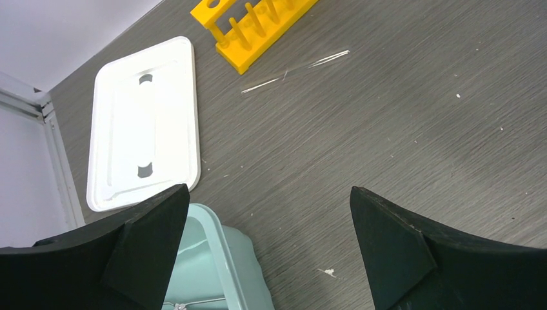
would the teal bin at [240, 292] travel farther from the camera or closer to it on its way to the white lid at [145, 139]?
farther
in the frame, does the white lid at [145, 139] sit left or right of the teal bin at [240, 292]?
left
Considering only the image's vertical axis, to reach the white lid at [145, 139], which way does the teal bin at [240, 292] need to move?
up
